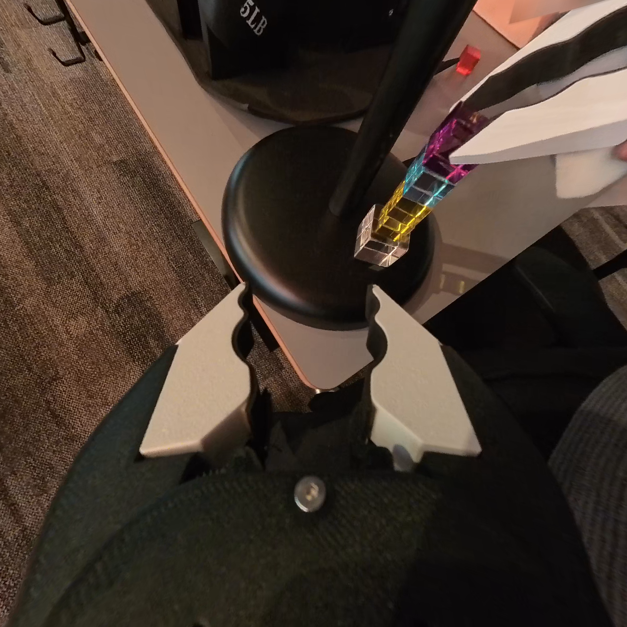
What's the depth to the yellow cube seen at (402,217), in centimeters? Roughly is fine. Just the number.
20

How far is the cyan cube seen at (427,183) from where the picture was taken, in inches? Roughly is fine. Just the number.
7

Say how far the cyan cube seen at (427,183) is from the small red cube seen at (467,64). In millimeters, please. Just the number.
454

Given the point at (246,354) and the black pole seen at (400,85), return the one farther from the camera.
black pole seen at (400,85)

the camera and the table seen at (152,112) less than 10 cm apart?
no

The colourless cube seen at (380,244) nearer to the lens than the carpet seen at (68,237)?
yes

